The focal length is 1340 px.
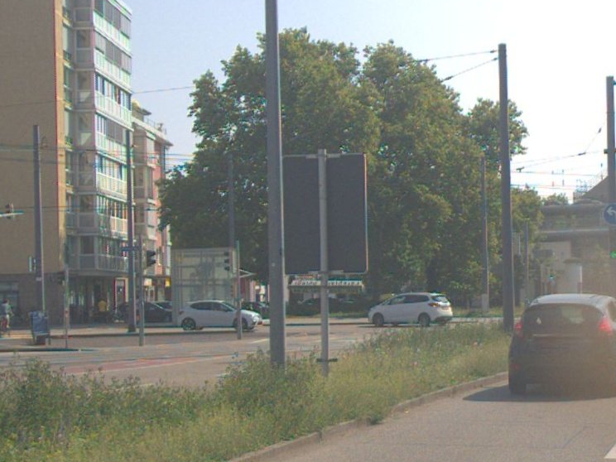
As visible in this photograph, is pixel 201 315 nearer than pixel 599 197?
No

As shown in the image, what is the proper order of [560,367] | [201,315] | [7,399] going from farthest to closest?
1. [201,315]
2. [560,367]
3. [7,399]

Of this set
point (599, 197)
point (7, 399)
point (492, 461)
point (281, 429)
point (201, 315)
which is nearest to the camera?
point (7, 399)

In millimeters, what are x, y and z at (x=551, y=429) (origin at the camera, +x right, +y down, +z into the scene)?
(2671, 2088, 14518)

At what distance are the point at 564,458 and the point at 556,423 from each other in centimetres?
304

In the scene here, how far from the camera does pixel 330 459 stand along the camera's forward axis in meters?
12.2

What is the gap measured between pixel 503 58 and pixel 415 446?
20381mm

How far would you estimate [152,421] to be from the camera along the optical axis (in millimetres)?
12271

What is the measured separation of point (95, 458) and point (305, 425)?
13.6ft

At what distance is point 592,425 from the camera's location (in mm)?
14920

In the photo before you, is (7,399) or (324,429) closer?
(7,399)

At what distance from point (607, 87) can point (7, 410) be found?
2850 cm

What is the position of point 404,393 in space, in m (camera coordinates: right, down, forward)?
(1.19, 1.92, 16.49)

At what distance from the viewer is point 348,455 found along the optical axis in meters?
12.5

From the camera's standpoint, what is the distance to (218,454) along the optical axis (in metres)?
11.5

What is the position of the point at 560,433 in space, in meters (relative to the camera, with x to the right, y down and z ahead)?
(2.70, 2.07, 14.12)

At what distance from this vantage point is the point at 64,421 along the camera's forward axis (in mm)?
10771

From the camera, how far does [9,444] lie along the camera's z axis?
10.7 meters

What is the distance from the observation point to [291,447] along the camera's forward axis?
12.7 meters

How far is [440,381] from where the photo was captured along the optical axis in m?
19.1

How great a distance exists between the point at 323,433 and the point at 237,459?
2.30m

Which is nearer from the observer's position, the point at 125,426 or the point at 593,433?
the point at 125,426

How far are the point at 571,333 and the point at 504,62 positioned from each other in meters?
14.6
